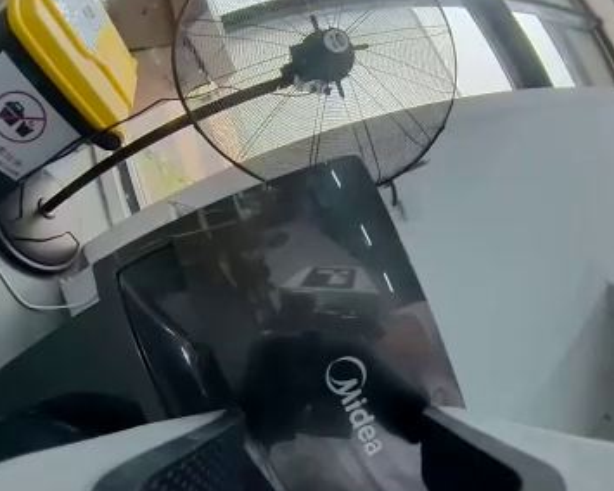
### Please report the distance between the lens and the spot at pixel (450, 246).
That's 946 millimeters.

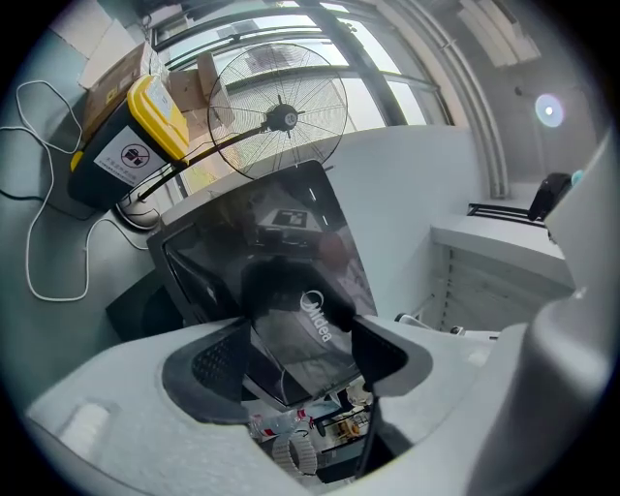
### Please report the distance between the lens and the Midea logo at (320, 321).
That's 94 millimeters.

